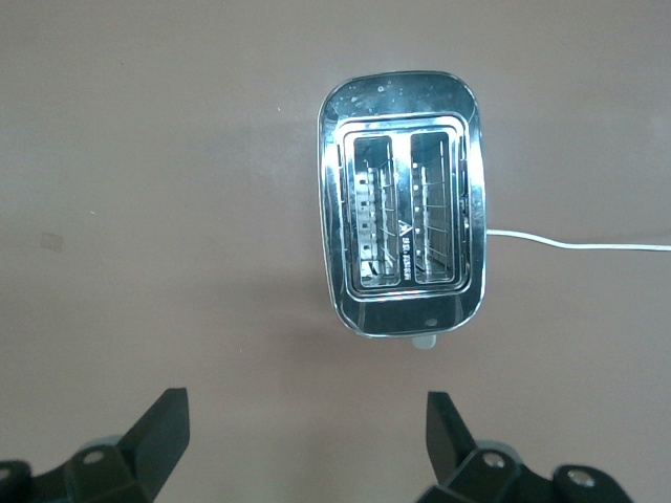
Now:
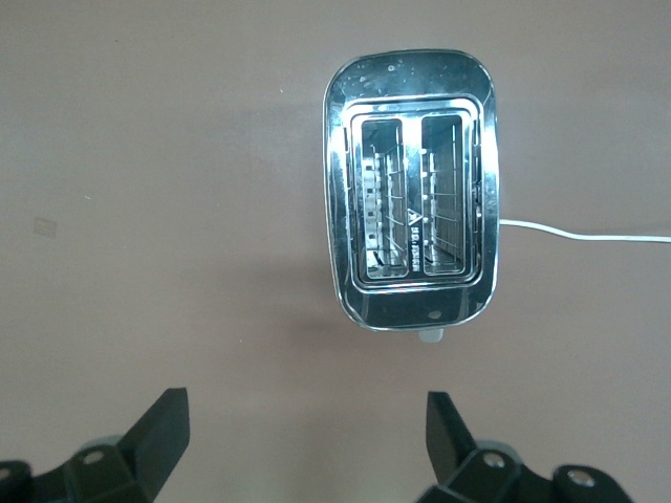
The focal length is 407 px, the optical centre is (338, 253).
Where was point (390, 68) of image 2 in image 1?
[380, 89]
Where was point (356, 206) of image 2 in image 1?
[350, 219]
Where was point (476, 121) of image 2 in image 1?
[462, 137]
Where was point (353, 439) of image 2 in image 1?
[352, 447]
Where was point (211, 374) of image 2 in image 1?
[212, 384]
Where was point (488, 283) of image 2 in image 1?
[476, 290]
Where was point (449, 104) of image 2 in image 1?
[436, 121]
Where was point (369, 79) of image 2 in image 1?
[360, 99]
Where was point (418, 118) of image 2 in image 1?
[407, 135]
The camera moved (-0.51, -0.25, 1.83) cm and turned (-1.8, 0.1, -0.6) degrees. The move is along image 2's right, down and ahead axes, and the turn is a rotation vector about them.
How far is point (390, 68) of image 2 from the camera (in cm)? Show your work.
Match in image 1: (380, 89)
Lens distortion: small
Without the rotation = (380, 89) rotated by (1.8, -0.1, 0.6) degrees = (382, 74)
Parallax in x = 382 − 390 = -8 px, too small to triangulate
Depth ≈ 34.3 cm
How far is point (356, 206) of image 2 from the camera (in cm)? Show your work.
Match in image 1: (350, 219)
Lens distortion: small
Without the rotation = (350, 219) rotated by (1.8, -0.1, 0.6) degrees = (350, 206)
Parallax in x = 350 − 356 = -6 px, too small to triangulate
Depth ≈ 36.4 cm
